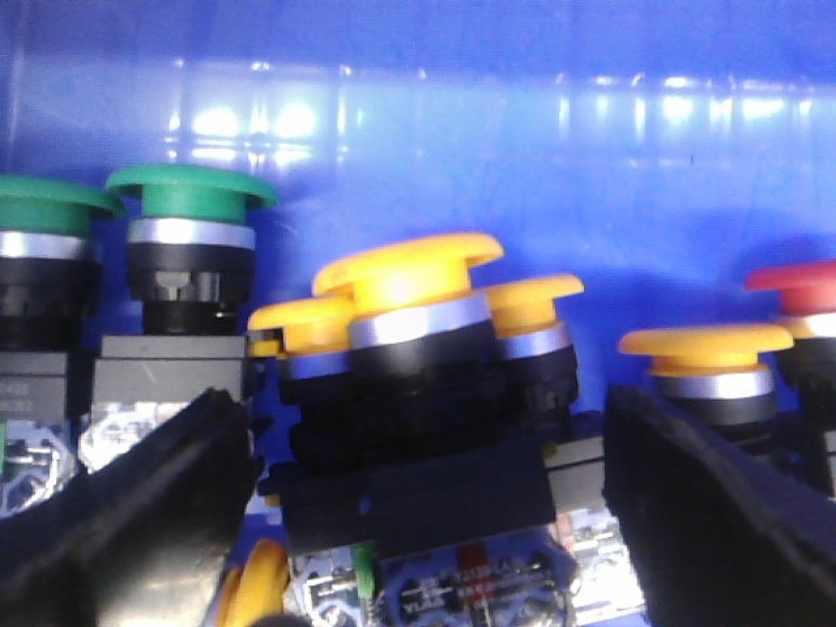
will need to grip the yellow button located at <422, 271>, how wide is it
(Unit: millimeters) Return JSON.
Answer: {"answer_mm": 12}
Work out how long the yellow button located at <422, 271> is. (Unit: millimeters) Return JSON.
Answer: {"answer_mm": 38}
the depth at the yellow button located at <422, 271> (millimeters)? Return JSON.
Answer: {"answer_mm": 118}
